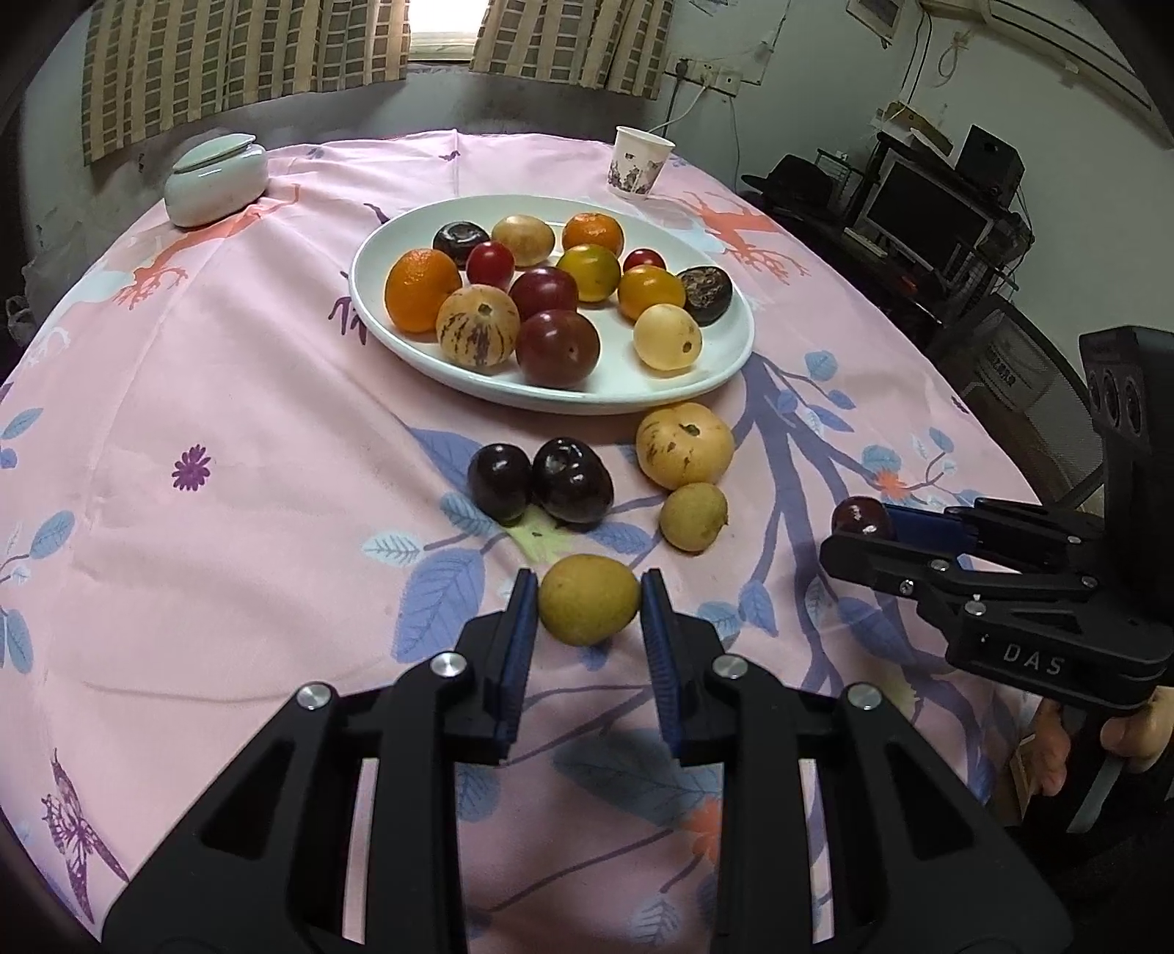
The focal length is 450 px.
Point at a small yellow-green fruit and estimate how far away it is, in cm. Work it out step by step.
Location: (694, 516)
Endpoints: (672, 546), (715, 485)
Size in pixels = √((715 − 672)² + (546 − 485)²) = 75 px
Real size ≈ 3.1 cm
Depth = focal length × real size / size in pixels = 450 × 3.1 / 75 = 18.6 cm
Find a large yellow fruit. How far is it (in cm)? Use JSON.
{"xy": [683, 445], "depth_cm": 18.8}
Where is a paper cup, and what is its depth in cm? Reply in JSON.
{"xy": [639, 162], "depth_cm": 43.2}
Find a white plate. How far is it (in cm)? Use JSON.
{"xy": [723, 368], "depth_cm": 23.1}
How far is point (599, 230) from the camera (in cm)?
29.2
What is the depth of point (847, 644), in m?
0.170
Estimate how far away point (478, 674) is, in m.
0.077
